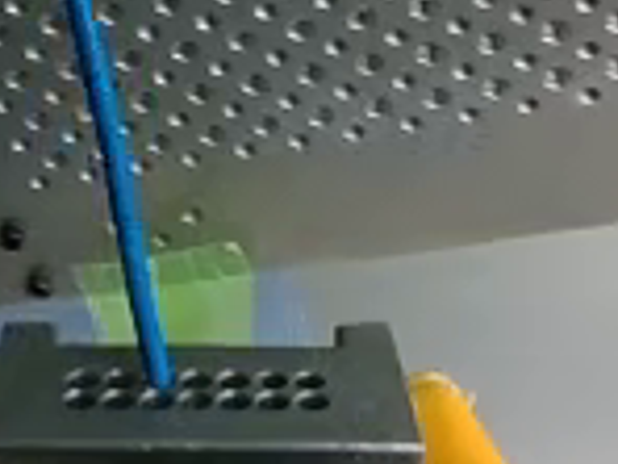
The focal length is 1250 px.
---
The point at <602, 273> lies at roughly 1017 mm from the camera.
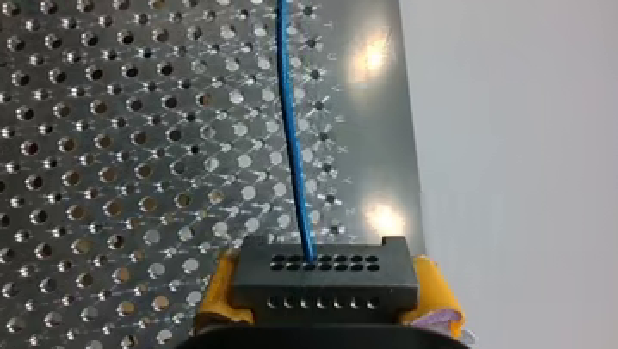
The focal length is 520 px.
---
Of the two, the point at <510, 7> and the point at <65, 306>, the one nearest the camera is the point at <65, 306>.
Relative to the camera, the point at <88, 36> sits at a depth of 311 mm.
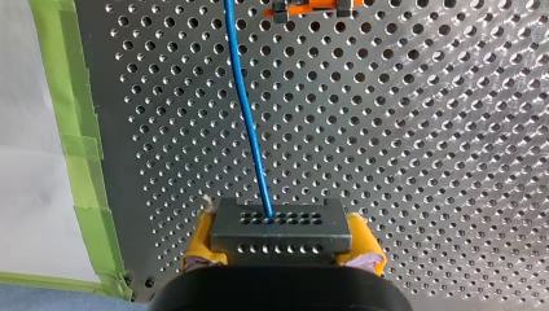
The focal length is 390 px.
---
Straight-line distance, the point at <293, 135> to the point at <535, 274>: 309 mm.
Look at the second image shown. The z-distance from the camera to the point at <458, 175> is 352 mm.
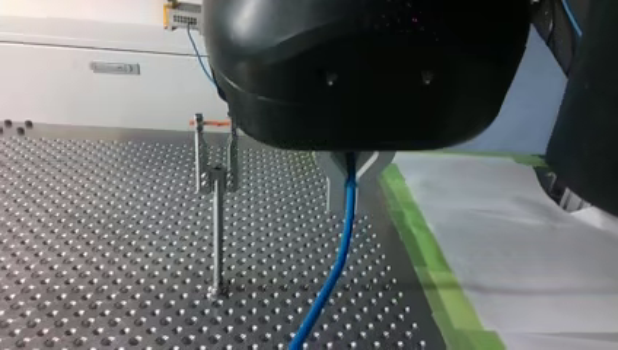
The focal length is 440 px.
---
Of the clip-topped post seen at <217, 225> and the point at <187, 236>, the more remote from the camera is the point at <187, 236>.
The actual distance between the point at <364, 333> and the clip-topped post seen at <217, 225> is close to 154 mm.
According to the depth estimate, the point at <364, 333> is 376 mm from the camera.
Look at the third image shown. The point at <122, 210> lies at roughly 439 mm from the camera.
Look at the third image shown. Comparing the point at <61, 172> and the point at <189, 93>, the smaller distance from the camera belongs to the point at <189, 93>.
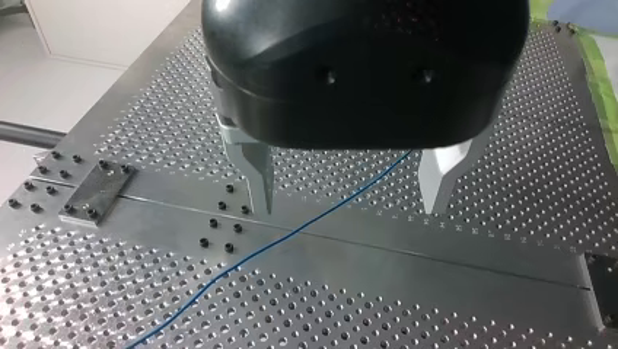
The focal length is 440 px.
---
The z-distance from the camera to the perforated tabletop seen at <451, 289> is 496 mm.
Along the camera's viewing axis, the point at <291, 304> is 474 mm out.
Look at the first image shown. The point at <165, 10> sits 412 mm from the camera.
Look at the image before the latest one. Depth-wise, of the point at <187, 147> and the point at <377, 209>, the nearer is the point at <377, 209>.
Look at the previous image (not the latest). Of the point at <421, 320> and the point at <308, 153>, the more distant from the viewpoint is the point at <308, 153>.
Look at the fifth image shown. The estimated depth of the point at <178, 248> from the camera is 509 mm.
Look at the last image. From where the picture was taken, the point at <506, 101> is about 762 mm away.
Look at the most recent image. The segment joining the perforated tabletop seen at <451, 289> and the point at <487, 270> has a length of 55 mm.
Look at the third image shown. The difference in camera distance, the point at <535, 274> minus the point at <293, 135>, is 58 mm.
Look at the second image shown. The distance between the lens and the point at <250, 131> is 323 mm.
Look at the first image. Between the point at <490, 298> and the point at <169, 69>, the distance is 635 mm.
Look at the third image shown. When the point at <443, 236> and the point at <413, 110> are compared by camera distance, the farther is the point at <443, 236>.
